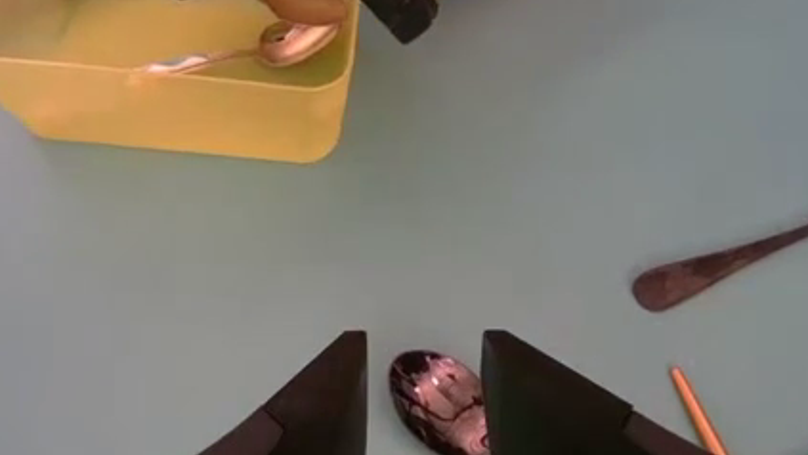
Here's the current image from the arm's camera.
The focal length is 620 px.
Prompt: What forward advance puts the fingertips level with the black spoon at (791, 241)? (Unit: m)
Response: 0.200 m.

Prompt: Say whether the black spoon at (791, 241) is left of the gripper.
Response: No.

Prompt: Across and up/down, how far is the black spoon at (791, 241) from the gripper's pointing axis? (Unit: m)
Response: 0.208 m right; 0.049 m down.

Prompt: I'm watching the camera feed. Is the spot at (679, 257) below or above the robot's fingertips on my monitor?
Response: Above.

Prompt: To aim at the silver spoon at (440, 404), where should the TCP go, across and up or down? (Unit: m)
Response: 0.020 m right; 0.092 m down.

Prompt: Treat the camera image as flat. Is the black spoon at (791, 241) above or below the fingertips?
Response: Above.

